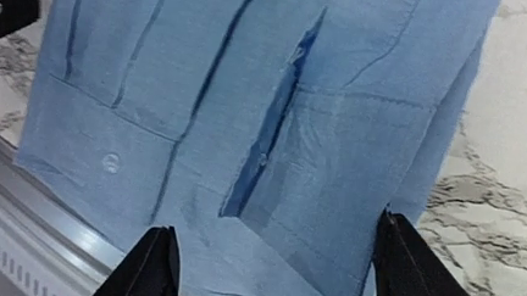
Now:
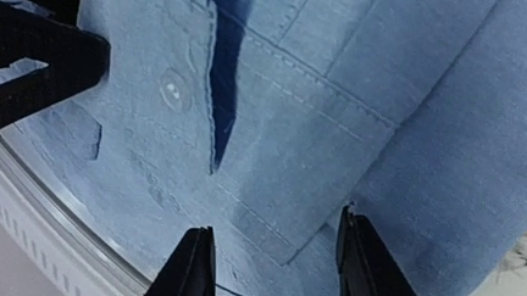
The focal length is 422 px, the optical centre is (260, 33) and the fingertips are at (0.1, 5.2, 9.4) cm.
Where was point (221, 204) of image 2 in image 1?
[247, 240]
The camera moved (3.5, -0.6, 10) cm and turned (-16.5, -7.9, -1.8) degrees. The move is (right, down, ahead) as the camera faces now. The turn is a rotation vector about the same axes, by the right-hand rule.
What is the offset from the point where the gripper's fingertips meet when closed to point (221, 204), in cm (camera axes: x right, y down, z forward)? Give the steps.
In image 1: (247, 240)
Lens distortion: too large to triangulate
Depth ≈ 12.1 cm
Right of the camera ≈ -1.2 cm
Down from the camera ≈ 5.2 cm
Offset = (right, down, depth) - fingertips = (-1.2, 5.2, 12.1) - (0.1, 5.2, 9.4) = (-1.3, 0.0, 2.7) cm
Would the fingertips close on that exact spot? no
